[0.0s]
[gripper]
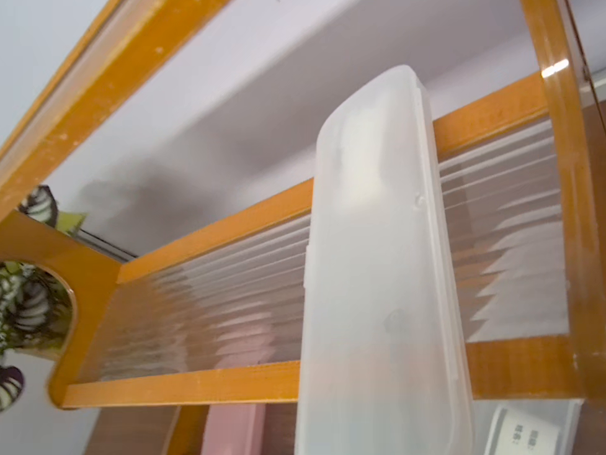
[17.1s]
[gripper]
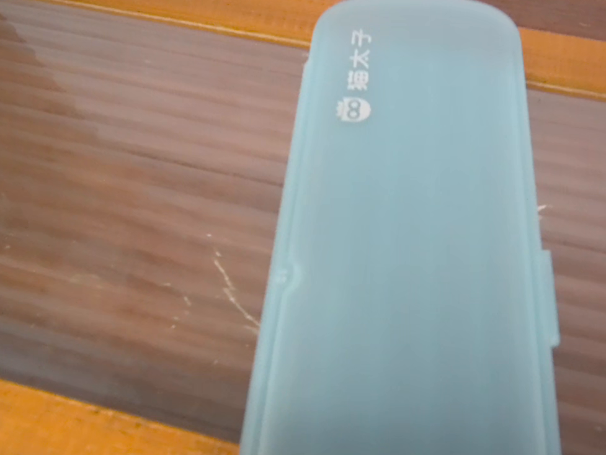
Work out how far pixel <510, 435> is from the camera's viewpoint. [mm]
88 mm
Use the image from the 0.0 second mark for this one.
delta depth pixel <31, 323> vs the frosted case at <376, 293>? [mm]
400 mm
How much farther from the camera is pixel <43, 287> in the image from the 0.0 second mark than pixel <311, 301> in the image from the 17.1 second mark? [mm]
452 mm
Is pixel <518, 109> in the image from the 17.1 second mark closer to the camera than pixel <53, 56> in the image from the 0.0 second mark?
yes
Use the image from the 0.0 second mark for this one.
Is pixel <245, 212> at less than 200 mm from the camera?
no
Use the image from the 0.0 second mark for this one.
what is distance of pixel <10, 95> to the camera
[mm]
633 mm
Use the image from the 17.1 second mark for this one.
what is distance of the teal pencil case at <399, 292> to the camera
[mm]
112 mm
